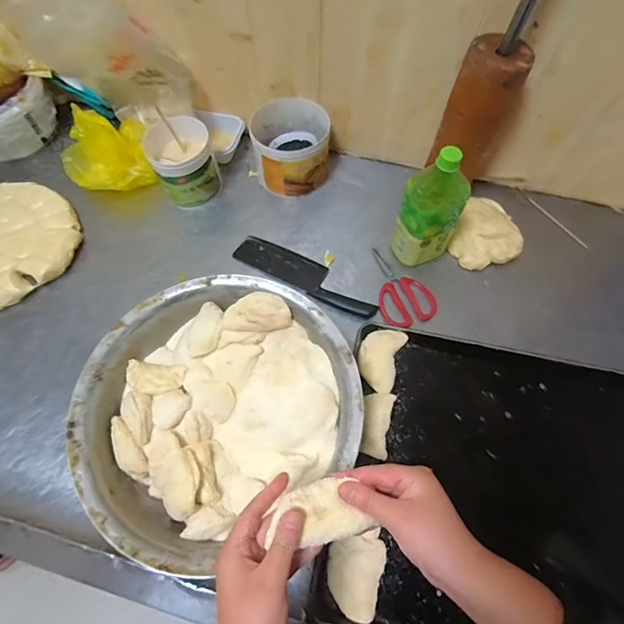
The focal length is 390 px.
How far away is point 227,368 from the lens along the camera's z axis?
1.827ft

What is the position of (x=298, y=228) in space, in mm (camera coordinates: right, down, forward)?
(-26, -162, 765)

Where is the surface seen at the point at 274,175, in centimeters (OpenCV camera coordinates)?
(-7.1, -25.9, 74.7)

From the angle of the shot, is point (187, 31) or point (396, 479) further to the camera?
point (187, 31)

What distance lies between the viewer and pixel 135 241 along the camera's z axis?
739 millimetres

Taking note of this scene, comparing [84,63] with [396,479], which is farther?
[84,63]

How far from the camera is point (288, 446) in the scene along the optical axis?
1.713 ft

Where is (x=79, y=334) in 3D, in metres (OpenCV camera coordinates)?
(-0.392, 0.038, 0.664)

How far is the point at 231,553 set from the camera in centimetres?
32.5

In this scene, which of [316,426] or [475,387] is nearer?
[316,426]

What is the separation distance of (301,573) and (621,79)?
85.0 centimetres

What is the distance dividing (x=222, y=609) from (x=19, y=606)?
5.190 feet

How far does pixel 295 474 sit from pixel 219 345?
0.205 metres

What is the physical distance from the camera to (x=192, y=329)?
1.876 ft

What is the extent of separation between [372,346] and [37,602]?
1.594 metres

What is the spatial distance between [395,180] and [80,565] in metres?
0.814

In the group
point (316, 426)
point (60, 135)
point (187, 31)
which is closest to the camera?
point (316, 426)

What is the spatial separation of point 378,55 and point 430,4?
10.7 cm

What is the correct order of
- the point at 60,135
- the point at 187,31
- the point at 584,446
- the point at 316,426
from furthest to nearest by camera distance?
the point at 60,135 → the point at 187,31 → the point at 584,446 → the point at 316,426

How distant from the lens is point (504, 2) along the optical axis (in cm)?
53.5

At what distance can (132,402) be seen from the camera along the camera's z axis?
1.786ft

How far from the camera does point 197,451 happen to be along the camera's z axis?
0.515 metres

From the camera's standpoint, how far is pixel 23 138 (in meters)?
0.824
